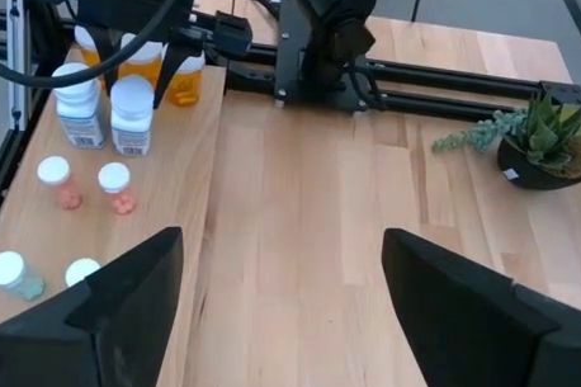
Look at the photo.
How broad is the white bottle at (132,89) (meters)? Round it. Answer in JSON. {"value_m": 0.04}
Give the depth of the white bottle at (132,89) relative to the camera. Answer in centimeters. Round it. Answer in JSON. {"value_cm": 37}
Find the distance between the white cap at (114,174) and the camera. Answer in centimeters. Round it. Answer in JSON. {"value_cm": 36}
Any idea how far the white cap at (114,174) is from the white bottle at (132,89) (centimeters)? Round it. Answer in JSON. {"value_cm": 8}
